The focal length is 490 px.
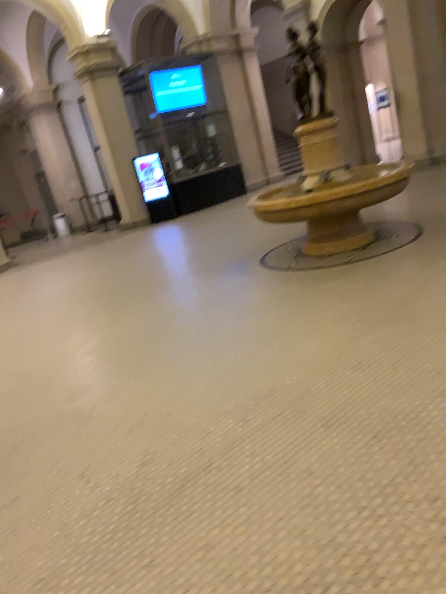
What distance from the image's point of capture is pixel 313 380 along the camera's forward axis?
307 centimetres

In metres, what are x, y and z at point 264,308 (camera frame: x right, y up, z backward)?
(0.40, -0.17, -4.59)

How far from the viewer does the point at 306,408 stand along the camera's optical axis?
2.78 metres

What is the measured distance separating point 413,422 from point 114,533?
4.91 ft

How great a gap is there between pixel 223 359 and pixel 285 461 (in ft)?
4.63

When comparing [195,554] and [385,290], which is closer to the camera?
[195,554]

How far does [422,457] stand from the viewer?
85.0 inches

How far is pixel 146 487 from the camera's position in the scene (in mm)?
2436

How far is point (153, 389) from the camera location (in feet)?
11.5

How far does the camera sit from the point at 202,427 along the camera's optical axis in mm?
2857

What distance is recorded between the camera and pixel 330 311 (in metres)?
4.14

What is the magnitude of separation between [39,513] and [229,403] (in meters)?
1.20

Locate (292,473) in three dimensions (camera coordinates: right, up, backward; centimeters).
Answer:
(33, -84, -227)

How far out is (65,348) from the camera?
491 cm

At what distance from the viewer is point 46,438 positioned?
10.5ft

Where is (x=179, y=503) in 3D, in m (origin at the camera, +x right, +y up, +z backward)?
(-0.20, -0.98, -2.26)

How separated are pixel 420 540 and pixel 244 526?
0.68m

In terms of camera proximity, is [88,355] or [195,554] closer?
[195,554]

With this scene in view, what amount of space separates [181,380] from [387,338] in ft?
4.82

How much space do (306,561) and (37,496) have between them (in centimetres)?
153
